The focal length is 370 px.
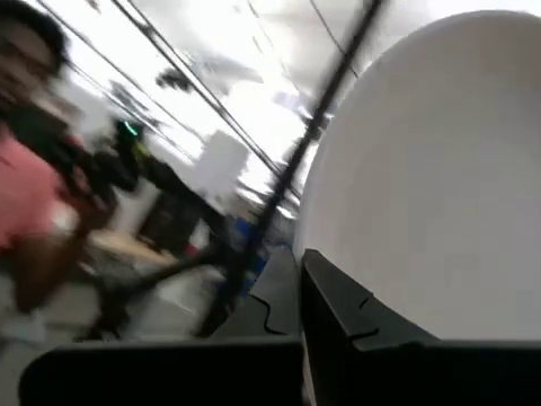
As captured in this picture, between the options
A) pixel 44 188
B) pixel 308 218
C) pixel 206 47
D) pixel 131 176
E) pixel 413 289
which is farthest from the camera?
pixel 206 47

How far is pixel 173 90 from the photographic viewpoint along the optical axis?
3.901m

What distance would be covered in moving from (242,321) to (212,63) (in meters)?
4.087

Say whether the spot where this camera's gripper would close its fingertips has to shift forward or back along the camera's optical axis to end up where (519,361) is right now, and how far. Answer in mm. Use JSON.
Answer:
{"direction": "back", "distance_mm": 75}

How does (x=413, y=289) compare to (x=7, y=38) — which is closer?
(x=413, y=289)

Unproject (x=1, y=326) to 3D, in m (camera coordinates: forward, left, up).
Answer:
(0.734, 0.551, -0.253)

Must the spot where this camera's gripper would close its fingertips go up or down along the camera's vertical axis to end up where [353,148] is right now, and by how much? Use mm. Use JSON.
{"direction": "up", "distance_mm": 39}

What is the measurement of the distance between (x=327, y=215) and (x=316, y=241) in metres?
0.011

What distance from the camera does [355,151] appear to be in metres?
0.132

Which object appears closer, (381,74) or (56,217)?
(381,74)

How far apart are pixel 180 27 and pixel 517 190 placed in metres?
4.112

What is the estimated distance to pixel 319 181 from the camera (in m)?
0.119

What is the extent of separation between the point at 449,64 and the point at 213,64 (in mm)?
4001

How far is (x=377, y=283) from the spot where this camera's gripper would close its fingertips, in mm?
40

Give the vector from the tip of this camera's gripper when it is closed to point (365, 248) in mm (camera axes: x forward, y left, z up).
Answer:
(23, -25, 2)

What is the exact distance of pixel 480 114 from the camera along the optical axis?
15.4cm

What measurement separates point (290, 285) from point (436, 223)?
9.2cm

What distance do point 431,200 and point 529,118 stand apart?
2.52 inches

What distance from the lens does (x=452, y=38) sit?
134 millimetres

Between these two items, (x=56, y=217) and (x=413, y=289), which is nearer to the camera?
(x=413, y=289)

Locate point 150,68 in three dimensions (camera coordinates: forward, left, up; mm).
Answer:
(3810, 1262, 1415)

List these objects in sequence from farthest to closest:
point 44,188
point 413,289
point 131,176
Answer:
point 44,188
point 131,176
point 413,289

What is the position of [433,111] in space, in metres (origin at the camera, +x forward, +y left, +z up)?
(0.146, -0.066, 0.037)

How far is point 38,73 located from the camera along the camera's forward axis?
719mm

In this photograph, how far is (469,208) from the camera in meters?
0.152

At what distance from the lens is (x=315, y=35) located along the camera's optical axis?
346.7 centimetres

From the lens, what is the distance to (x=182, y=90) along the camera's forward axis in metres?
3.905
